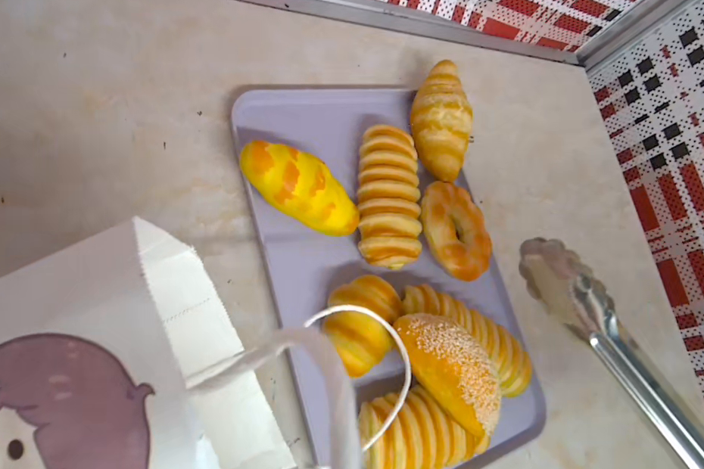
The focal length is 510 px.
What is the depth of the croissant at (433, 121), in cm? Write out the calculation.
Real span ≈ 6.8 cm
Edges: (410, 121), (472, 121)
Apparent span = 472 - 410 = 62 px
Distance from the camera = focal length * real span / apparent span = 510 * 6.8 / 62 = 55.9 cm
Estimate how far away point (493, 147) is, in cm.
65.8
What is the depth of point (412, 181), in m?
0.518
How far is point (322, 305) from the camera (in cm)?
46.5
